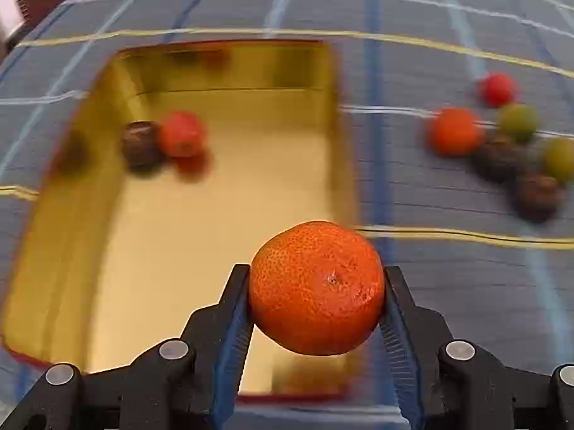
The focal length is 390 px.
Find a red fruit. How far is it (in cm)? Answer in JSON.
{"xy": [180, 135], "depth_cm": 24.7}
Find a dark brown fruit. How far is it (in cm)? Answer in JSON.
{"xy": [536, 192], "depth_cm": 22.7}
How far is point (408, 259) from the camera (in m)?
0.223
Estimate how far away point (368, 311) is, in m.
0.097
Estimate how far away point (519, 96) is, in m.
0.327
